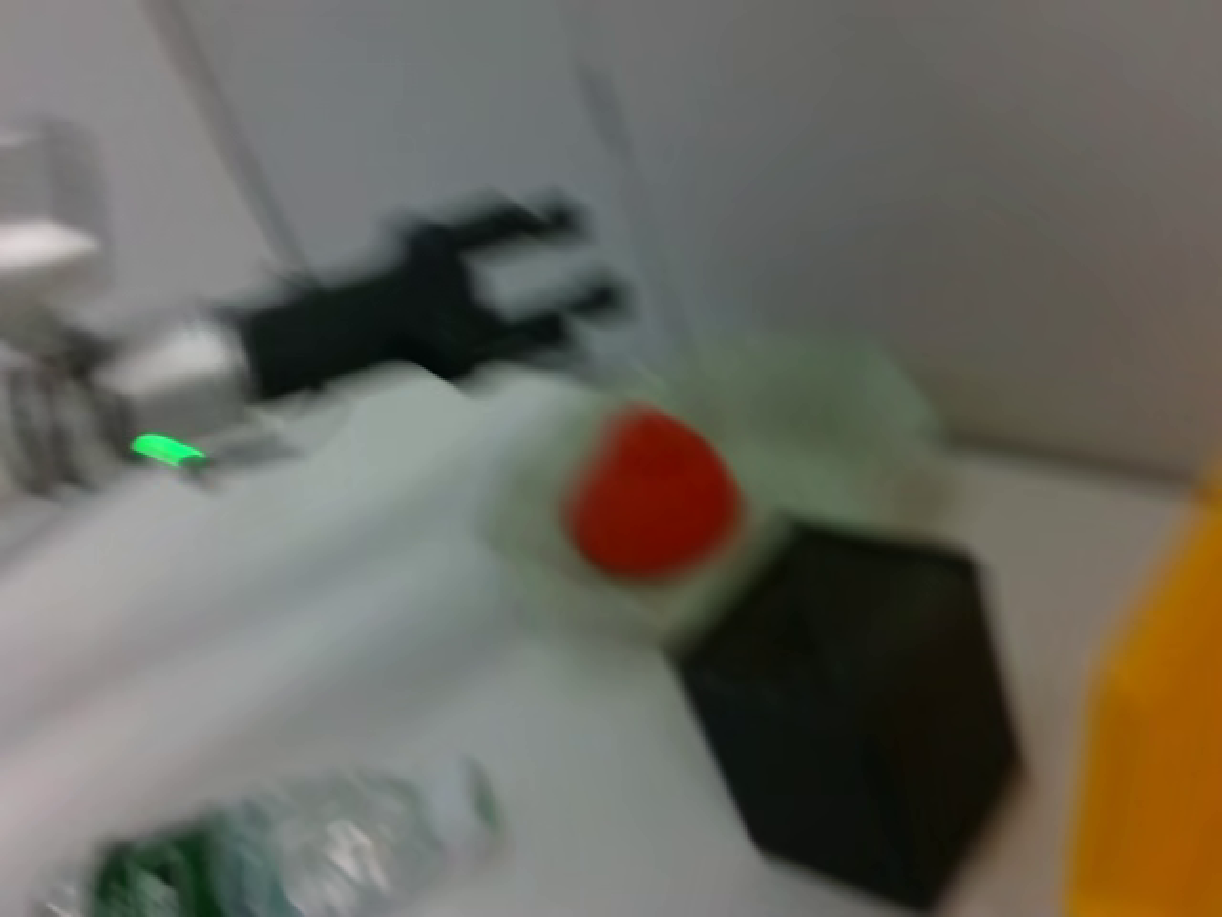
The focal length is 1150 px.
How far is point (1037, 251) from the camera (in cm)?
48.7
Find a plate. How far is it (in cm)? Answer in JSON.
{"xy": [841, 409], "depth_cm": 59.6}
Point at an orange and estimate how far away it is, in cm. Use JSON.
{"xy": [650, 490], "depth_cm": 53.5}
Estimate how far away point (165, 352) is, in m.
0.511
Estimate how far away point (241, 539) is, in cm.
77.3
